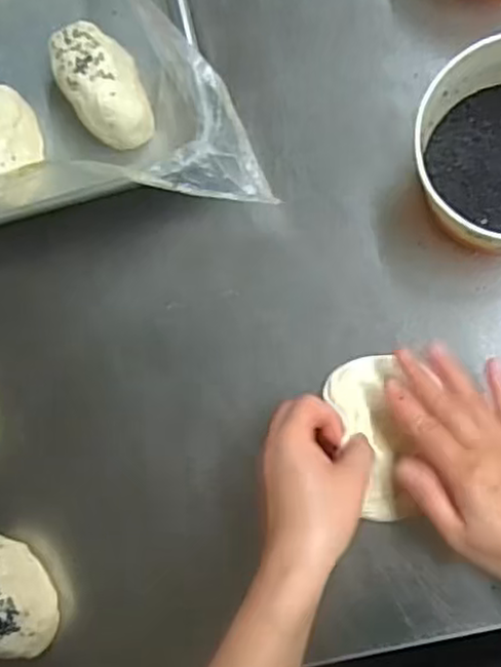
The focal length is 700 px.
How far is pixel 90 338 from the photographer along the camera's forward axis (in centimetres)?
55.6

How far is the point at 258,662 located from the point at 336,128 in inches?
14.77

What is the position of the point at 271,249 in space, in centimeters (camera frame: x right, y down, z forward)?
(1.8, -5.9, 53.4)

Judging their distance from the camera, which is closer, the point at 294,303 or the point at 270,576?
the point at 270,576

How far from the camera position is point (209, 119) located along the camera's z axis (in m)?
0.500

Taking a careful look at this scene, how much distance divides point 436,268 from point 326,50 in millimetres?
182

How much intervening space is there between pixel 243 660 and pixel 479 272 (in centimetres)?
31.0

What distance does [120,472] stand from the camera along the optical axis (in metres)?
0.533

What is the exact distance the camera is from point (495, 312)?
0.495m

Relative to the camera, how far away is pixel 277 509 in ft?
1.339

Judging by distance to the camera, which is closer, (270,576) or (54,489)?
(270,576)

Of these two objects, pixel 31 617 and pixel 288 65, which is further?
pixel 288 65

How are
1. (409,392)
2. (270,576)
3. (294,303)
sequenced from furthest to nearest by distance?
(294,303) > (409,392) > (270,576)

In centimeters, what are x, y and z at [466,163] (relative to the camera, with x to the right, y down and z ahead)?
(15.0, -11.4, 48.8)

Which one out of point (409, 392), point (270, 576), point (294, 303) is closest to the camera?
point (270, 576)

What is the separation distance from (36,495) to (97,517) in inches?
2.19

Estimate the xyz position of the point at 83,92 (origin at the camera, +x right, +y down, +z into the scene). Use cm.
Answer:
(-11.3, -16.3, 52.7)

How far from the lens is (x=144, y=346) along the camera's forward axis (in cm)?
54.7

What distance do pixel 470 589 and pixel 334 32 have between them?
418 mm

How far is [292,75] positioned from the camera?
550 mm

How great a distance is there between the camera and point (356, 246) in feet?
1.711

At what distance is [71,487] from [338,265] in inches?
10.41

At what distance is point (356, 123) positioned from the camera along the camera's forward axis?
534 millimetres
